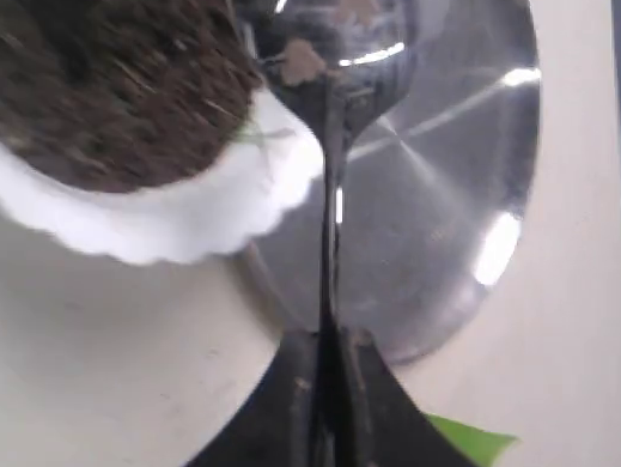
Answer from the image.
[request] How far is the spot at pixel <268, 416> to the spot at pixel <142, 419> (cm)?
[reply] 19.6
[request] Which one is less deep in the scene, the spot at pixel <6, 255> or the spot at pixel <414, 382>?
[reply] spot at pixel <6, 255>
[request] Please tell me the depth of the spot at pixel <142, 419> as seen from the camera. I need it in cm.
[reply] 26.1
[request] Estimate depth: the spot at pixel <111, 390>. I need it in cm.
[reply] 24.9
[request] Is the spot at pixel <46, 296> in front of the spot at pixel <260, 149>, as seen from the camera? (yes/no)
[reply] no
